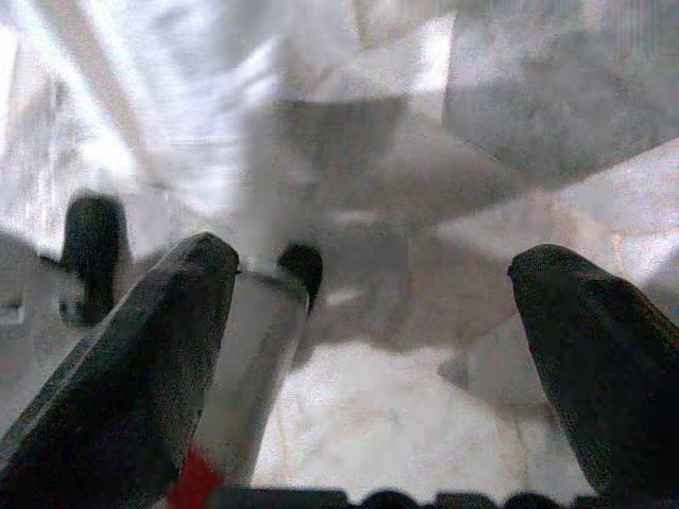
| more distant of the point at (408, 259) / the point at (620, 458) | point at (408, 259) |
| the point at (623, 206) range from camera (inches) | 23.6 |
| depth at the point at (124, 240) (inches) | 24.4 |
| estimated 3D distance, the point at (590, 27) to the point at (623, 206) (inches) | 9.8 |
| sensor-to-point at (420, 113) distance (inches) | 23.4 |
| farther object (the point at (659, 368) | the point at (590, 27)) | point at (590, 27) |
